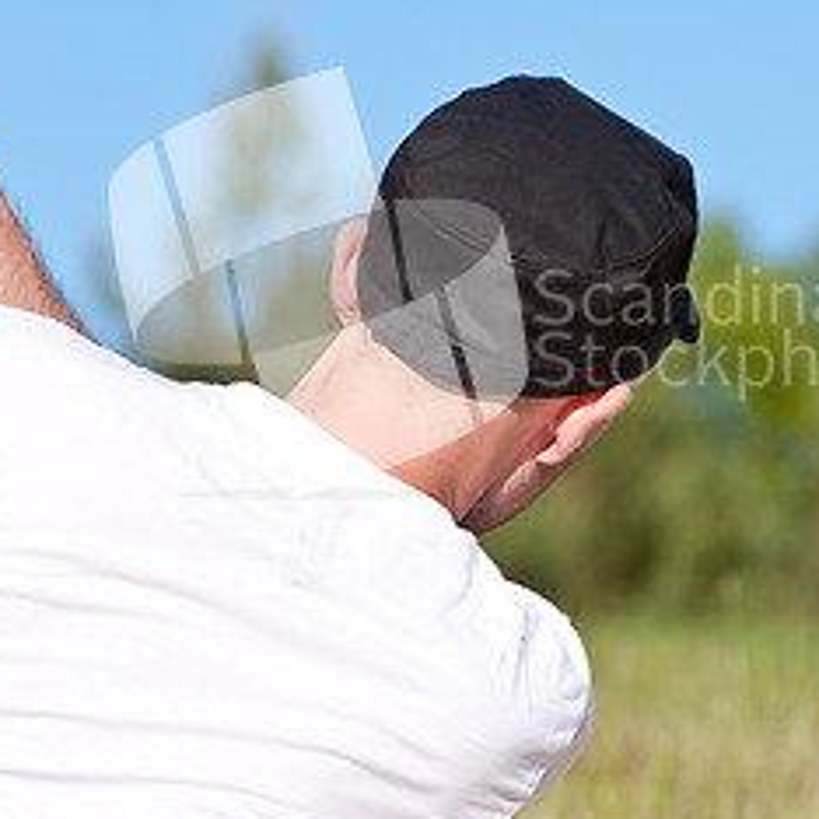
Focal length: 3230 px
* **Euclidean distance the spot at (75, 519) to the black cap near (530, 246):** 0.3 metres
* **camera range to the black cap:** 1.8 metres
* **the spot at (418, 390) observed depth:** 1.8 metres
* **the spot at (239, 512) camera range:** 1.7 metres
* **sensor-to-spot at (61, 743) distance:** 1.7 metres
